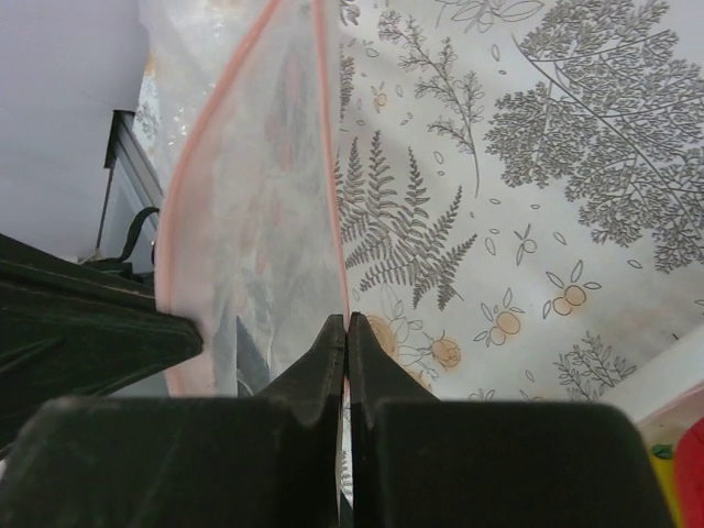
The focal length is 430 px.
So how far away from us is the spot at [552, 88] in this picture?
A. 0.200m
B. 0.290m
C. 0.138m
A
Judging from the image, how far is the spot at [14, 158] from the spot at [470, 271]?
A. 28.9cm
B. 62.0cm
B
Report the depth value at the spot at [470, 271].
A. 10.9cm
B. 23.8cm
B
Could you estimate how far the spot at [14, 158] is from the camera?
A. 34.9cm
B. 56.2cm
B
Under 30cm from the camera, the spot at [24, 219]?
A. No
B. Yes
A
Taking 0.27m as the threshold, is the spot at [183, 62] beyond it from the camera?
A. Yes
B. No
A
